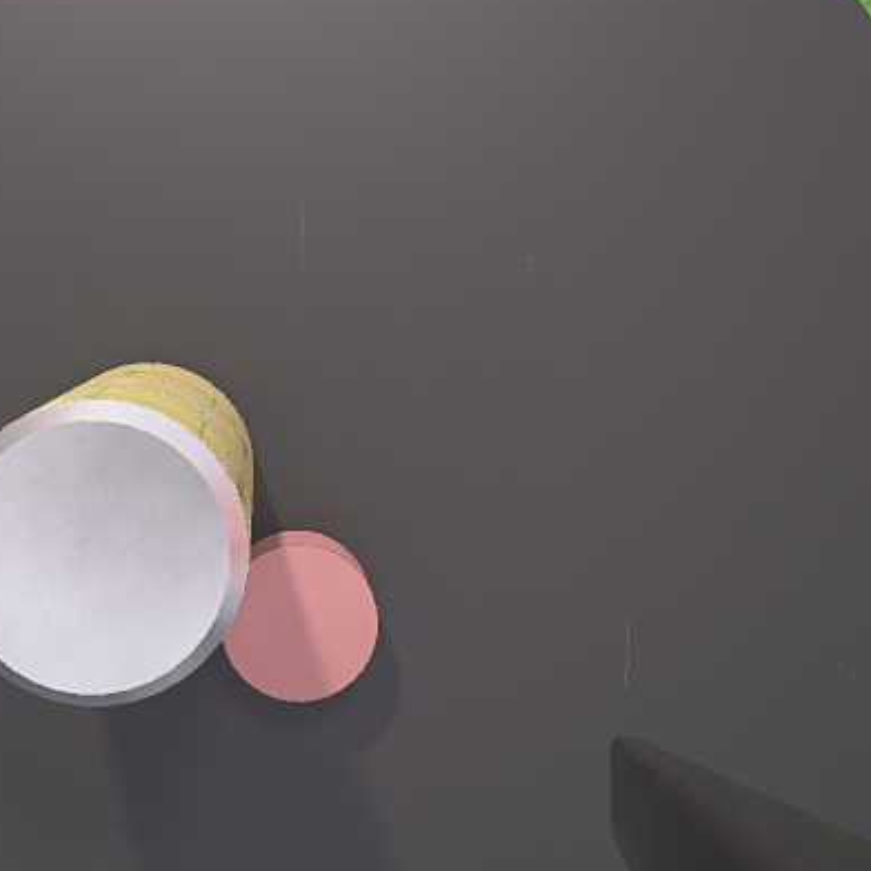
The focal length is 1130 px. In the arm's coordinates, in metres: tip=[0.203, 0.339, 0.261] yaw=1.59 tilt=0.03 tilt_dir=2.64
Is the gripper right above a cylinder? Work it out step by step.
Cylinder: pixel (303, 618)
Where the gripper would land: (275, 492)
Offset right in the picture: about 0.007 m
Offset up in the picture: about -0.034 m
Picture right, in the arm's axes = (cos(yaw), sin(yaw)) = (cos(1.59), sin(1.59)) = (-0.019, 1.000)
Picture up, in the arm's axes = (-sin(yaw), cos(yaw)) = (-1.000, -0.019)
Move = offset right * picture right + offset up * picture up = 0.007 * (-0.019, 1.000) + (-0.034) * (-1.000, -0.019) = (0.034, 0.008) m
Goal = tip + move = (0.203, 0.339) + (0.034, 0.008) = (0.237, 0.347) m
Distance to move = sqrt(0.034^2 + 0.008^2) = 0.035 m
Lined up (within 0.02 m)? 0.035 >= 0.02, so no
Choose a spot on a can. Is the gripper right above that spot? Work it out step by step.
Can: pixel (105, 536)
Where the gripper would land: (275, 492)
Offset right in the picture: about -0.037 m
Offset up in the picture: about 0.015 m (as if seen from straight overhead; perspective puts the point's pixel below the landing spot)
Picture right, in the arm's axes = (cos(yaw), sin(yaw)) = (cos(1.59), sin(1.59)) = (-0.019, 1.000)
Picture up, in the arm's axes = (-sin(yaw), cos(yaw)) = (-1.000, -0.019)
Move = offset right * picture right + offset up * picture up = -0.037 * (-0.019, 1.000) + 0.015 * (-1.000, -0.019) = (-0.014, -0.037) m
Goal = tip + move = (0.203, 0.339) + (-0.014, -0.037) = (0.189, 0.302) m
Distance to move = sqrt((-0.014)^2 + (-0.037)^2) = 0.040 m
Lined up (within 0.02 m)? 0.040 >= 0.02, so no
